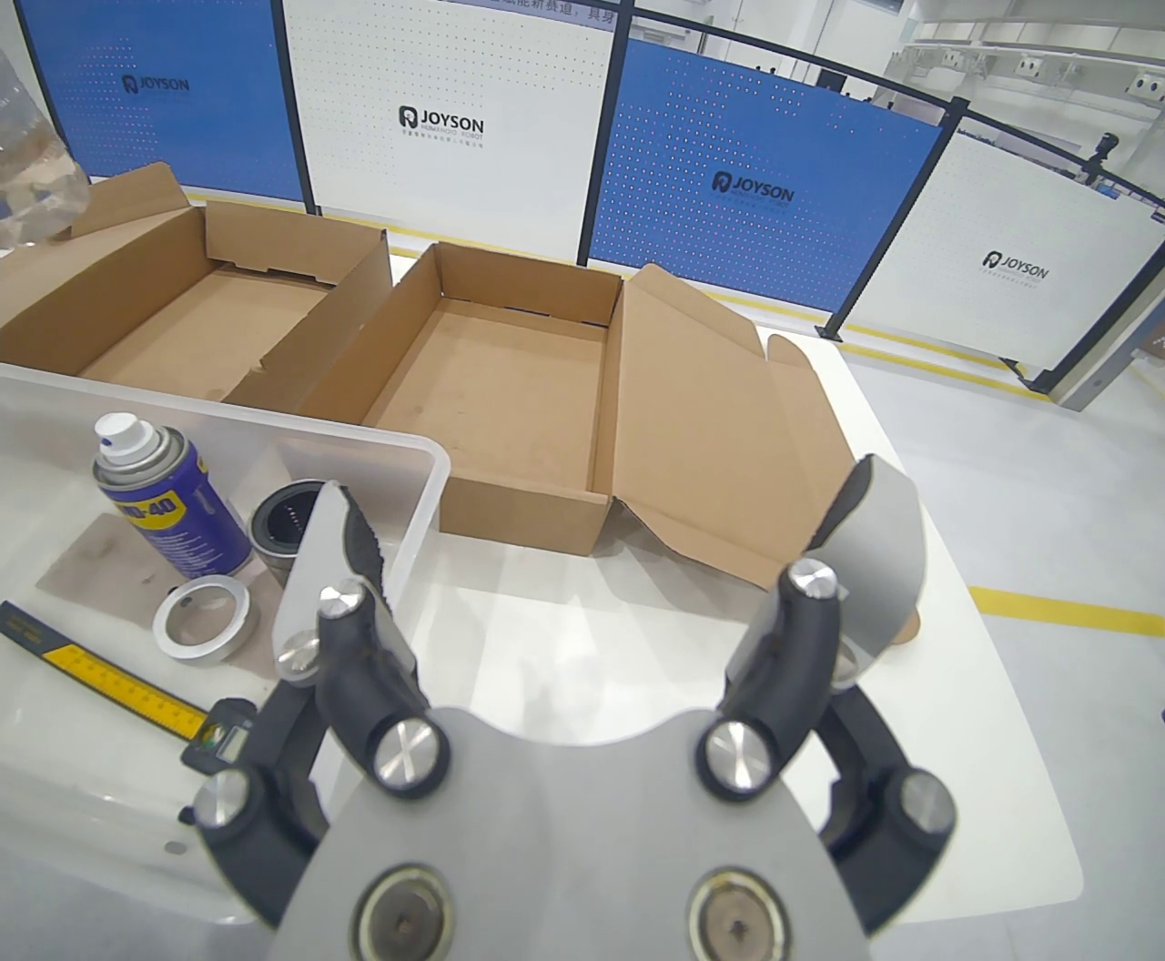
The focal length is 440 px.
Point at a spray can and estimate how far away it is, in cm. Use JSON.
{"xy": [151, 471], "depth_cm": 19.4}
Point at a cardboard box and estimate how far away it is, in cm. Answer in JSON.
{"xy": [564, 389], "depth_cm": 43.5}
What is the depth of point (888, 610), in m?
0.079
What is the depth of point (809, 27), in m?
2.067
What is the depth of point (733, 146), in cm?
190.6
